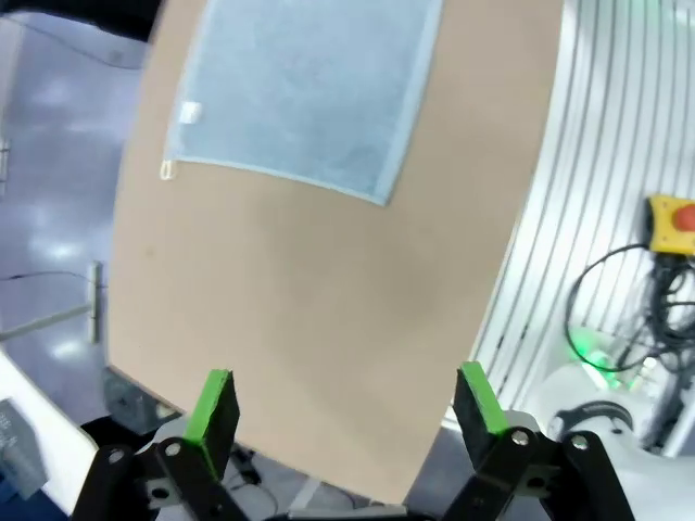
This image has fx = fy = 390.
| the surface at (528, 292) ↔ the surface at (41, 470) distance | 1.5 m |
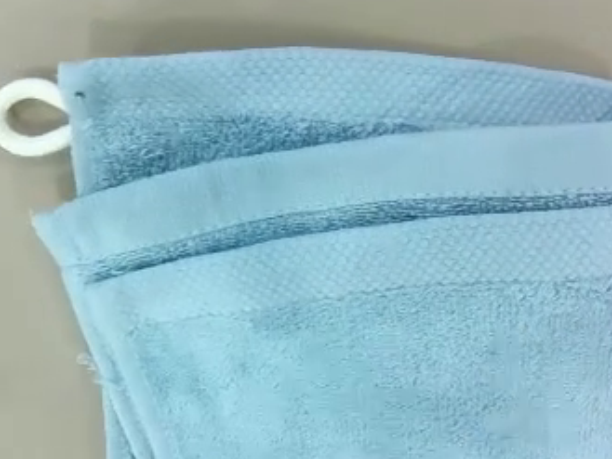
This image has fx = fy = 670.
| the surface at (28, 207) ↔ the surface at (311, 357) distance | 0.1 m |
